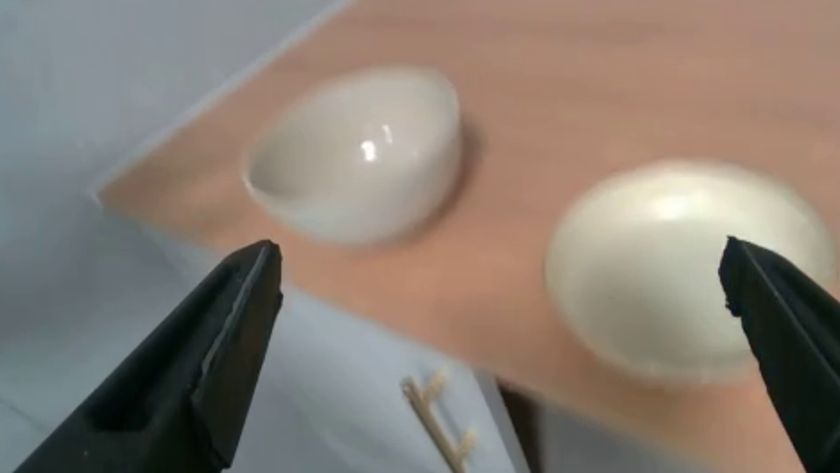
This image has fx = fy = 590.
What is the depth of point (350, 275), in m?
0.36
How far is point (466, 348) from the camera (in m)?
0.30
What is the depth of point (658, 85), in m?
0.44
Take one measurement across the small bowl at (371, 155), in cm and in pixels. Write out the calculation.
Actual size ≈ 13.4 cm
Opposite edges: (247, 163), (459, 151)
Size in the image = √((459 − 247)² + (163 − 151)²) = 212 px
